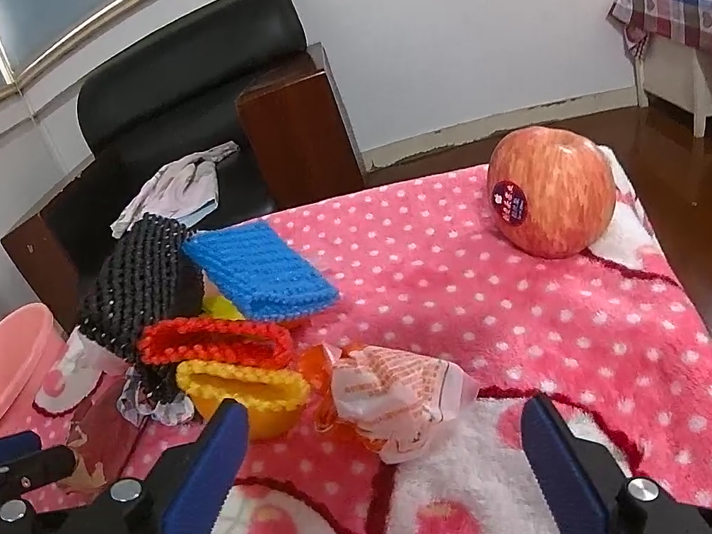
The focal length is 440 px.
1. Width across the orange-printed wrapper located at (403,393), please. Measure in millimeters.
41 millimeters
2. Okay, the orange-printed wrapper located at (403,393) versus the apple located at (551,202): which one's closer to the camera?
The orange-printed wrapper
